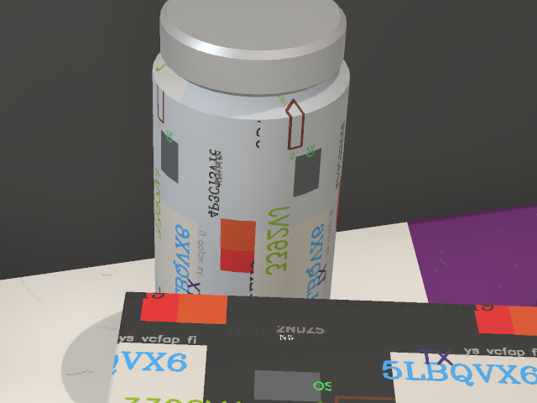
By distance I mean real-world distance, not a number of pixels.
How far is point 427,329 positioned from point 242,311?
5.2 centimetres

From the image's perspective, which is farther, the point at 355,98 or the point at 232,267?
the point at 355,98

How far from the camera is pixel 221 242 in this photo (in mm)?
375

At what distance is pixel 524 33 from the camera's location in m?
0.473

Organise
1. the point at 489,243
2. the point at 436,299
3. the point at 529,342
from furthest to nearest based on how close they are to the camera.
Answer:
the point at 489,243 > the point at 436,299 > the point at 529,342

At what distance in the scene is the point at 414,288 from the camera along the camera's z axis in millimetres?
472

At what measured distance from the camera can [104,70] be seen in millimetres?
429

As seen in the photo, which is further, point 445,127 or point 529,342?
point 445,127

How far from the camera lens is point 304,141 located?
359mm

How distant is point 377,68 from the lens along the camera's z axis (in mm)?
462

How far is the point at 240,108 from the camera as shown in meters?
0.350

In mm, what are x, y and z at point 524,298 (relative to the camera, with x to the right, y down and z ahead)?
(100, 38, 473)

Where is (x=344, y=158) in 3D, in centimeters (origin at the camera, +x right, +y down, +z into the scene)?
(3.0, -1.7, 48.2)

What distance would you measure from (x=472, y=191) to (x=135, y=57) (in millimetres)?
163

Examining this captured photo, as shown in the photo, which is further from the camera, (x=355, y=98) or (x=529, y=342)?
(x=355, y=98)

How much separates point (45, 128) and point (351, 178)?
0.127 m

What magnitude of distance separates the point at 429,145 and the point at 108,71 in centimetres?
13.8

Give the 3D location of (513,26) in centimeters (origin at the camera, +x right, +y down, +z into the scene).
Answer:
(9.5, -6.8, 47.0)

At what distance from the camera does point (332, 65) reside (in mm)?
357

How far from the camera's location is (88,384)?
420 mm

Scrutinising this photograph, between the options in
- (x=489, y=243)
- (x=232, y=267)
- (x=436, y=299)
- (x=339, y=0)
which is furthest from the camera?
(x=489, y=243)

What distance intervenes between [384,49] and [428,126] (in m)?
0.043

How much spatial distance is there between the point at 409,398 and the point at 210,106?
0.337 feet
